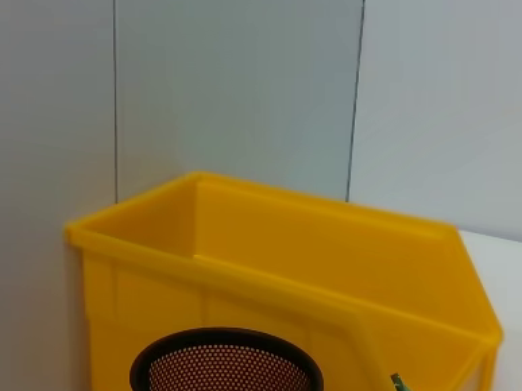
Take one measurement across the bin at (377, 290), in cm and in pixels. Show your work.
Actual size ≈ 23.7 cm
Edges: (85, 294), (491, 381)
Size in the image = sqrt((491 - 85)^2 + (381 - 294)^2) = 415 px
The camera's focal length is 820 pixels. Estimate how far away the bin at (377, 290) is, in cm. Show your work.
Depth = focal length * actual size / size in the image = 820 * 23.7 / 415 = 46.8 cm
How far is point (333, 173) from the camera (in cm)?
82.9
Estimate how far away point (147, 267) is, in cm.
44.5
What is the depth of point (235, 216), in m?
0.559
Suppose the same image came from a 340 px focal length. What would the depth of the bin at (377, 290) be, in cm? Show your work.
Depth = focal length * actual size / size in the image = 340 * 23.7 / 415 = 19.4 cm
